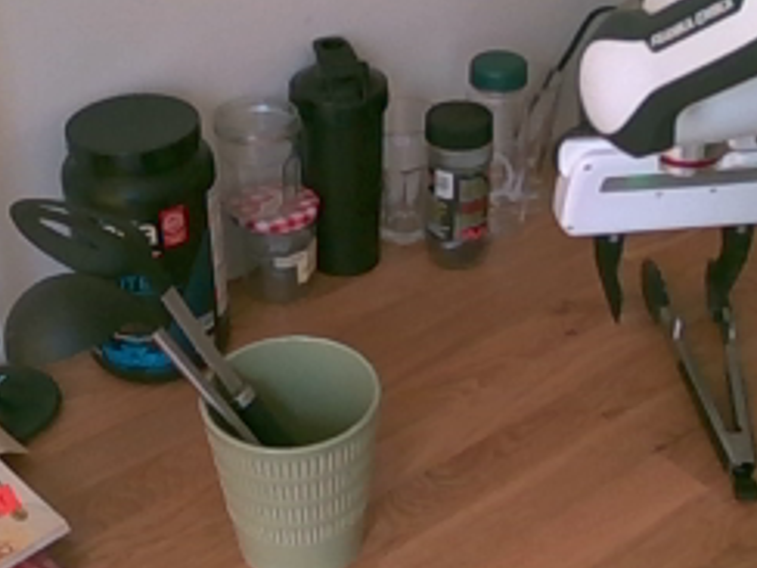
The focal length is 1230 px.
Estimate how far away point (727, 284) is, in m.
1.03
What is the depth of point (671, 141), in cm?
80.7
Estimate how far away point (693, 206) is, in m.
0.98
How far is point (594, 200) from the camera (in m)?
0.97
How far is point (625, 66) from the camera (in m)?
0.78
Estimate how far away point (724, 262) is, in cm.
102.3
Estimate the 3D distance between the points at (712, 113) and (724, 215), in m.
0.21
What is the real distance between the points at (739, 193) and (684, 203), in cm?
4.5
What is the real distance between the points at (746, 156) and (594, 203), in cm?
12.1
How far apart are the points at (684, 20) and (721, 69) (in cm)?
4.2
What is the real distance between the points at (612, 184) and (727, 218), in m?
0.10
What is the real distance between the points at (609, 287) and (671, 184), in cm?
10.6
